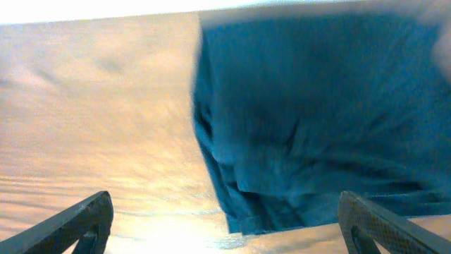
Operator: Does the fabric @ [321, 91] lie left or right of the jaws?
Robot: right
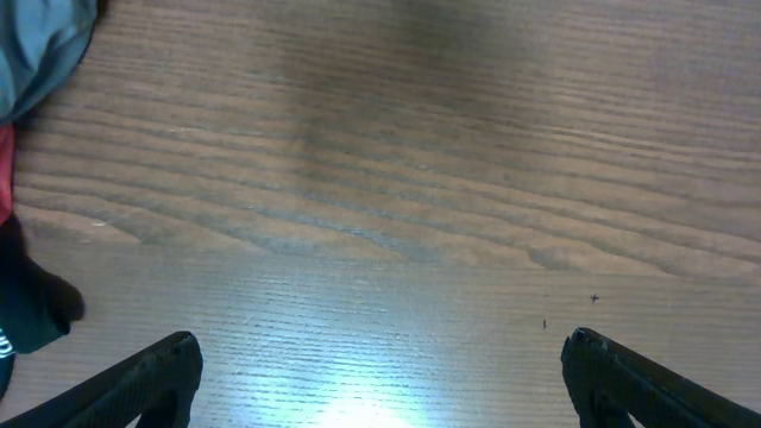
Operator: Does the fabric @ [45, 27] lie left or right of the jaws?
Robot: left
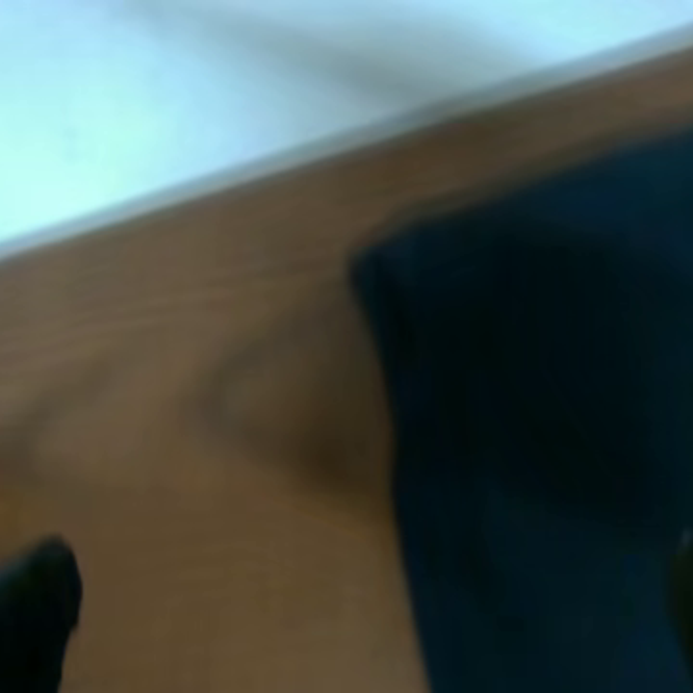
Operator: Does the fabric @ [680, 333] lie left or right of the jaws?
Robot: right
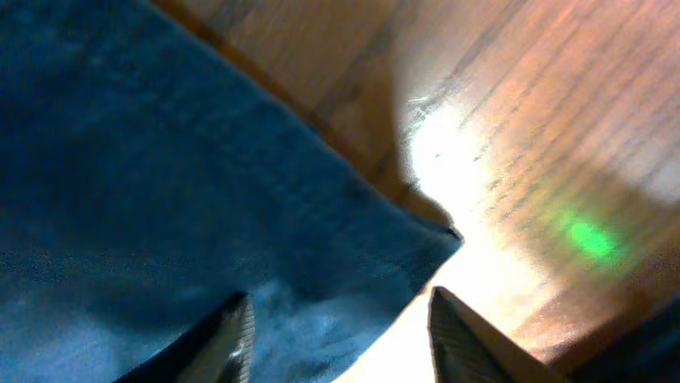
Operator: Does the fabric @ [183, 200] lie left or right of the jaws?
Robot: left
